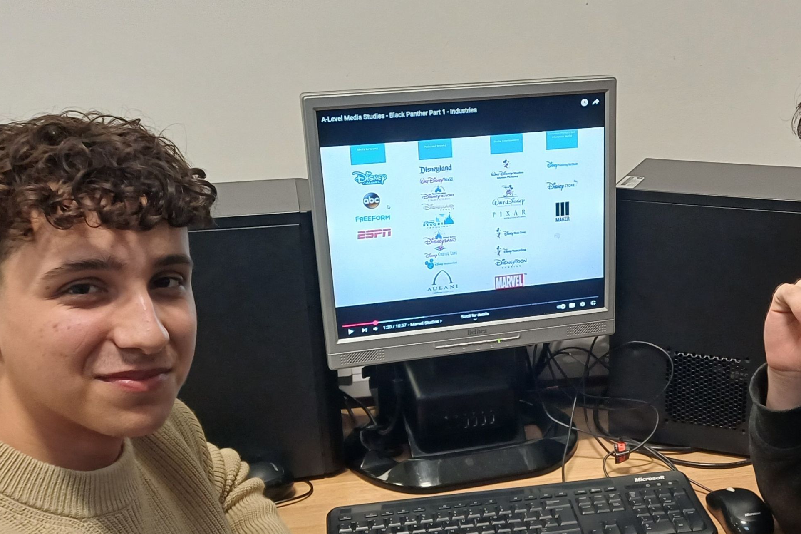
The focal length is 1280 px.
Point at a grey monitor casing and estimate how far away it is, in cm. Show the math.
Pixel: (467, 332)
Opposite edges: (417, 357), (499, 83)
Apparent span = √((499 − 417)² + (357 − 83)²) = 286 px
Actual span ≈ 36.3 cm
Depth = focal length × actual span / apparent span = 1280 × 36.3 / 286 = 162.5 cm
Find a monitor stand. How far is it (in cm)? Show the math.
Pixel: (456, 423)
Opposite edges: (351, 433), (573, 433)
Apparent span = 573 − 351 = 222 px
Actual span ≈ 29.5 cm
Depth = focal length × actual span / apparent span = 1280 × 29.5 / 222 = 170.1 cm
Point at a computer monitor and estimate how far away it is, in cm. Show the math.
Pixel: (460, 265)
Opposite edges: (441, 485), (478, 85)
Apparent span = √((478 − 441)² + (485 − 85)²) = 402 px
Actual span ≈ 50.8 cm
Depth = focal length × actual span / apparent span = 1280 × 50.8 / 402 = 161.8 cm
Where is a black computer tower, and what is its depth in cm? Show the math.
Pixel: (716, 290)
Opposite edges: (654, 439), (771, 167)
Apparent span = √((771 − 654)² + (439 − 167)²) = 296 px
Actual span ≈ 38.5 cm
Depth = focal length × actual span / apparent span = 1280 × 38.5 / 296 = 166.5 cm
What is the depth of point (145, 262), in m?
1.178
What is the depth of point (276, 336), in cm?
157.6
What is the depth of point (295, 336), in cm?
158.3
